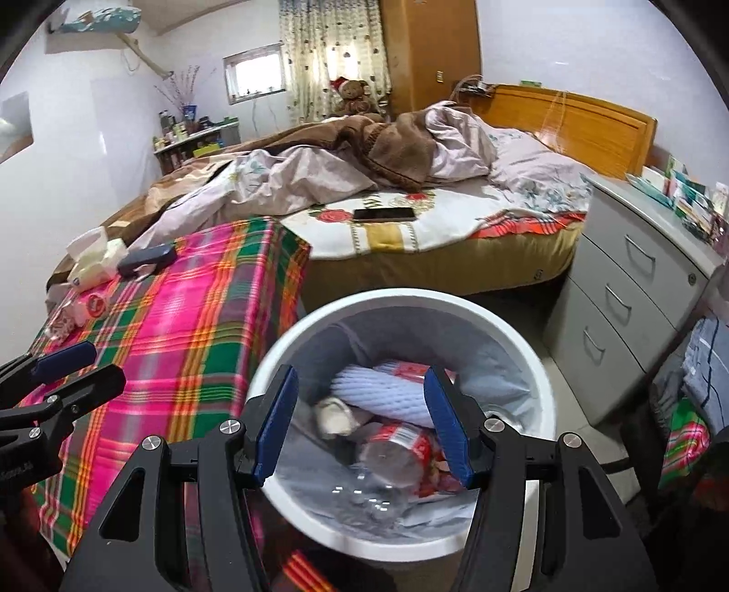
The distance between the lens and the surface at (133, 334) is 27.7 cm.
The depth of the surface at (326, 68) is 180.8 cm.
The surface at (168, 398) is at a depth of 20.9 cm.
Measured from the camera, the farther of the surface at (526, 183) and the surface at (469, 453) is the surface at (526, 183).
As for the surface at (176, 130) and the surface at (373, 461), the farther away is the surface at (176, 130).
